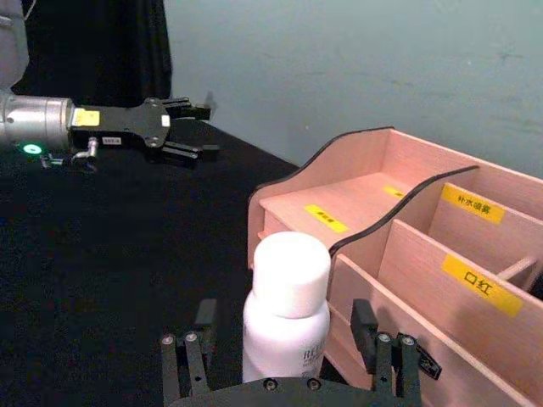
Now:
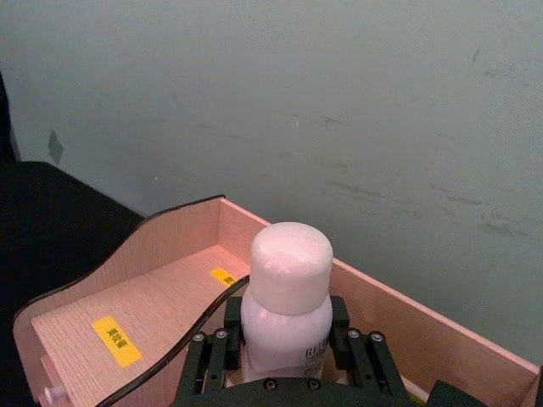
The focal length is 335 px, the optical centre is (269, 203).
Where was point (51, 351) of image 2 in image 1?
[282, 218]
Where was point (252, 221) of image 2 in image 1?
[423, 146]
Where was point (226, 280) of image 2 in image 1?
[396, 194]
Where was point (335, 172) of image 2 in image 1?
[505, 107]
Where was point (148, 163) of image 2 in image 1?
[301, 113]
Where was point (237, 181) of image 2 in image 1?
[393, 123]
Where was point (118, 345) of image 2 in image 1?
[328, 221]
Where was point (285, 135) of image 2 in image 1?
[453, 75]
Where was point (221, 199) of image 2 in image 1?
[391, 130]
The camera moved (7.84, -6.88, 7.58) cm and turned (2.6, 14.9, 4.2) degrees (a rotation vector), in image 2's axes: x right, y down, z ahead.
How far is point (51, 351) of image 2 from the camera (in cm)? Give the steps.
In image 1: (282, 218)
Lens distortion: small
With the camera's turn undone = (282, 218) rotated by (-2.6, -14.9, -4.2) degrees = (195, 236)
Shift in x = 195 − 51 = 144 px
Pixels from centre = 195 − 269 = -74 px
Depth = (focal length × move right − pixels from centre × move ahead) / shift = (335 × 7.84 − (-74) × 7.58) / 144 = (2626.4 − (-560.92)) / 144 = 3187.32 / 144 = 22.1 cm
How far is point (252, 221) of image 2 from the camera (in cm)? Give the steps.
In image 1: (423, 146)
Lens distortion: small
With the camera's turn undone = (423, 146) rotated by (-2.6, -14.9, -4.2) degrees = (323, 158)
Shift in x = 323 − 252 = 71 px
Pixels from centre = 323 − 269 = 54 px
Depth = (focal length × move right − pixels from centre × move ahead) / shift = (335 × 7.84 − 54 × 7.58) / 71 = (2626.4 − 409.32) / 71 = 2217.08 / 71 = 31.2 cm
